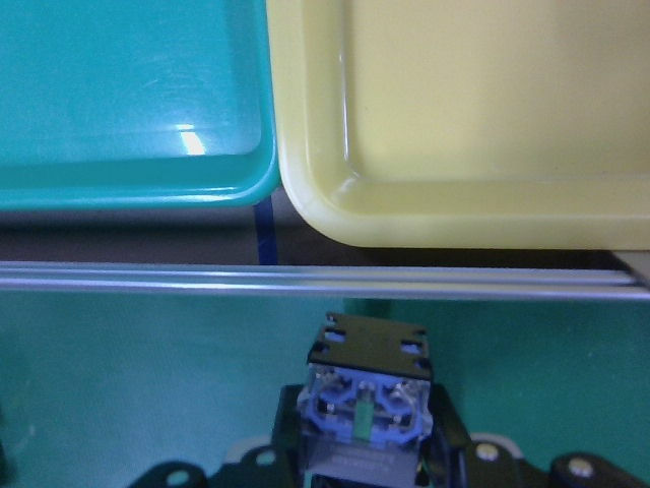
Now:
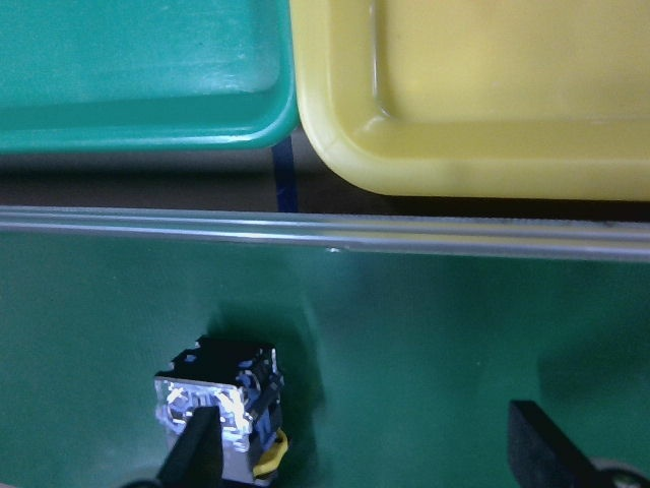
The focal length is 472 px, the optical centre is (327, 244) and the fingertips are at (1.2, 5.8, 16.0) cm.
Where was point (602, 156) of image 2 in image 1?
[542, 212]
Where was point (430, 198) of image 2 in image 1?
[397, 249]
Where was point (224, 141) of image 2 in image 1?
[213, 200]
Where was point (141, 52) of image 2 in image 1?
[132, 118]
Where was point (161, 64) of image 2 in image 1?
[151, 129]
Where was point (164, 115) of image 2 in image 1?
[154, 175]
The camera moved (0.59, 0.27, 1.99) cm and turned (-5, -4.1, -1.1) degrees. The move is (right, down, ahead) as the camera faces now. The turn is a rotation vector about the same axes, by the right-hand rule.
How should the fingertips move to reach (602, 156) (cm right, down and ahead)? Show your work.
Match in image 1: (542, 212)
Lens distortion: small
With the camera's turn undone = (542, 212) rotated by (5, 4.1, 1.1) degrees = (588, 173)
Parallax in y = 173 − 156 = 17 px
Pixels from centre = 173 − 244 = -71 px
Depth = (focal length × move down − pixels from centre × move ahead) / parallax = (472 × 0.27 − (-71) × 1.99) / 17 = (127.44 − (-141.29)) / 17 = 268.73 / 17 = 15.8 cm
Right of the camera = (x − centre x) × depth / focal length = (602 − 327) × 15.8 / 472 = 9.2 cm
Down from the camera = (y − centre y) × depth / focal length = (156 − 244) × 15.8 / 472 = -2.9 cm
Offset = (right, down, depth) − fingertips = (9.2, -2.9, 15.8) − (1.2, 5.8, 16.0) = (8.0, -8.7, -0.2) cm
Would the fingertips close on that exact spot? no
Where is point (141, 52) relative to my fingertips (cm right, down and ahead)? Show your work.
Match in image 1: (132, 118)
Lens distortion: small
With the camera's turn undone = (132, 118) rotated by (5, 4.1, 1.1) degrees = (169, 73)
Parallax in x = 169 − 141 = 28 px
Pixels from centre = 169 − 327 = -158 px
Depth = (focal length × move right − pixels from centre × move ahead) / parallax = (472 × 0.59 − (-158) × 1.99) / 28 = (278.48 − (-314.42)) / 28 = 592.9 / 28 = 21.2 cm
Right of the camera = (x − centre x) × depth / focal length = (141 − 327) × 21.2 / 472 = -8.4 cm
Down from the camera = (y − centre y) × depth / focal length = (52 − 244) × 21.2 / 472 = -8.6 cm
Offset = (right, down, depth) − fingertips = (-8.4, -8.6, 21.2) − (1.2, 5.8, 16.0) = (-9.6, -14.4, 5.2) cm
Would the fingertips close on that exact spot? no
